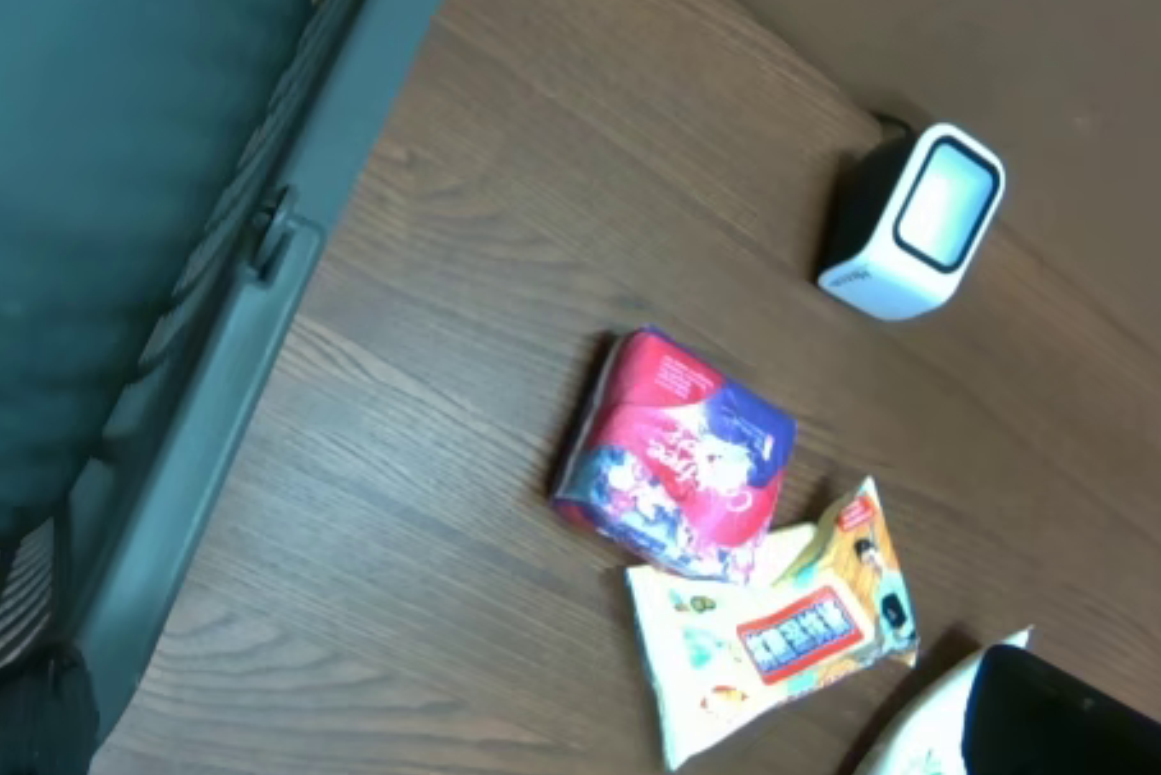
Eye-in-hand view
Question: To slide the white barcode scanner away from the centre of the photo, which side of it should you push on, left or right?
Answer: Left.

Question: Which image direction, right or left, takes a centred tool toward the white barcode scanner?
Answer: Right.

